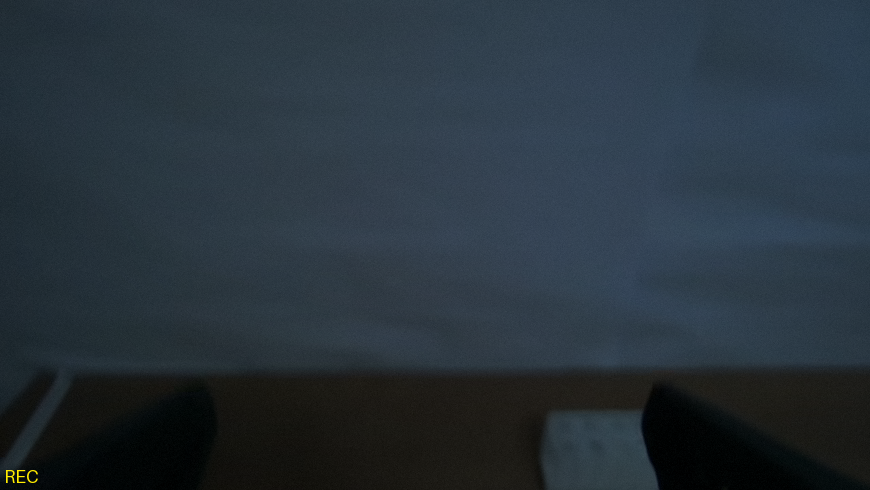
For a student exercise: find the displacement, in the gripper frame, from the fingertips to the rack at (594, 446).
Right 6.2 in, down 12.3 in, forward 9.8 in.
